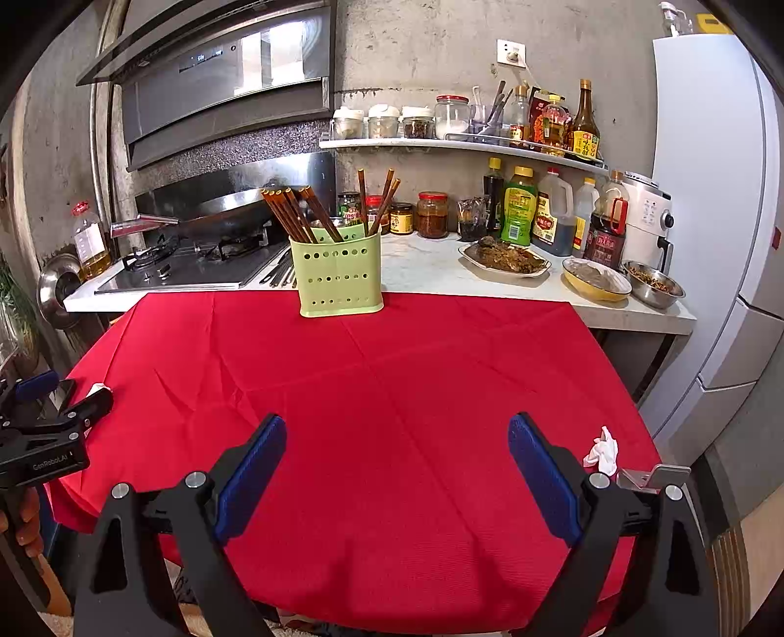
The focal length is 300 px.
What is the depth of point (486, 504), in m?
0.24
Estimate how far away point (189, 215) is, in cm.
72.1
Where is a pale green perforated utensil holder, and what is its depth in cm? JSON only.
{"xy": [338, 277], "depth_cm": 46.9}
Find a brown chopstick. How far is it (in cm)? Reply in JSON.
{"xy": [322, 215], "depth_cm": 38.8}
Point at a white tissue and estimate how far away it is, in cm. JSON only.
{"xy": [602, 454], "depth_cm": 24.7}
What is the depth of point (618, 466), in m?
0.25
